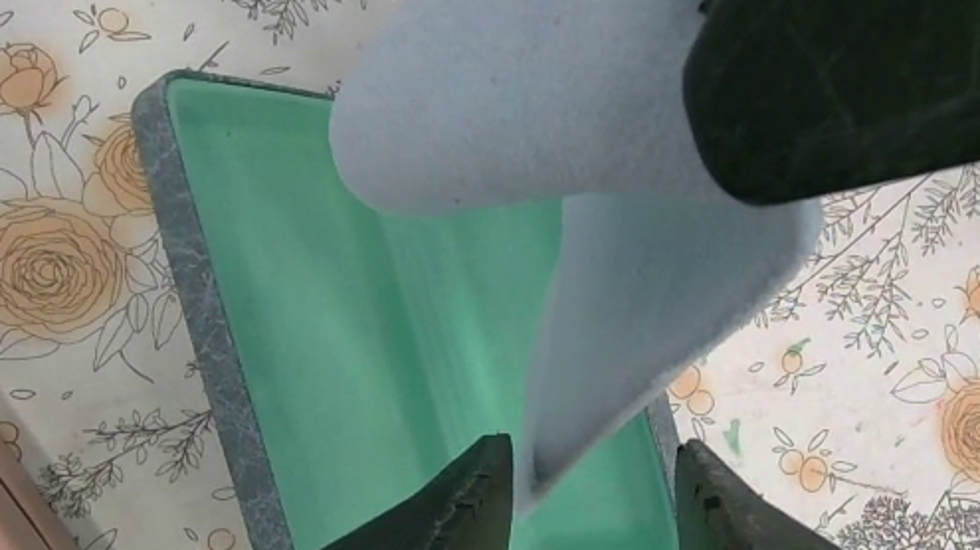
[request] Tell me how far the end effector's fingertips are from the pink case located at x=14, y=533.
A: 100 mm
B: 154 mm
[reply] B: 154 mm
